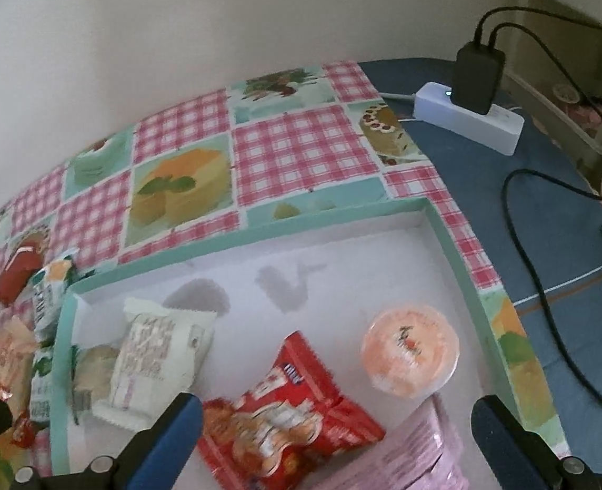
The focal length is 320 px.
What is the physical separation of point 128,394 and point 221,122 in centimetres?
29.5

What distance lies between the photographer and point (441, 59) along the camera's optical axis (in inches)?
16.59

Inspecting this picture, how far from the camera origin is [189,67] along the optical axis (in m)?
0.376

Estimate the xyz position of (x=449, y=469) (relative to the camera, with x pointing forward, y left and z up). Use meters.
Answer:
(0.107, -0.065, -0.097)

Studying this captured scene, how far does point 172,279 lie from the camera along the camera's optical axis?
23.5cm

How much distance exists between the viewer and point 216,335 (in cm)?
20.4

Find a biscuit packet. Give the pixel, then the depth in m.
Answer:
(287,420), 0.128 m

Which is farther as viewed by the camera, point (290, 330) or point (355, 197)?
point (355, 197)

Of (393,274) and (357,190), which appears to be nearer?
(393,274)

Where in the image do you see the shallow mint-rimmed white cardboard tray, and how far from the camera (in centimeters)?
[455,267], 18.4 centimeters

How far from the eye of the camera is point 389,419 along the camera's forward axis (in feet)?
0.510

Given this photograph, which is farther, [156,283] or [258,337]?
[156,283]

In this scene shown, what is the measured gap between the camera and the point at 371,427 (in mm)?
136

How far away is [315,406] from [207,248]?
0.133 meters

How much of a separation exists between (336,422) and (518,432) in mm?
90

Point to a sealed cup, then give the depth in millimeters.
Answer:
[411, 351], 141 millimeters

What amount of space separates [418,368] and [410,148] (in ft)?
0.714

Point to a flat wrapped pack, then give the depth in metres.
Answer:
(382, 488), 0.104 metres

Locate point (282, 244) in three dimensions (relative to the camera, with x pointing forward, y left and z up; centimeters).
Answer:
(22.9, 1.3, 0.0)

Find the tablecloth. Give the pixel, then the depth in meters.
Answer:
[298,151], 0.304 meters

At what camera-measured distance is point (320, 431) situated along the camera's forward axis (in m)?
0.128

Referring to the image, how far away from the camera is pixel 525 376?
15.4cm
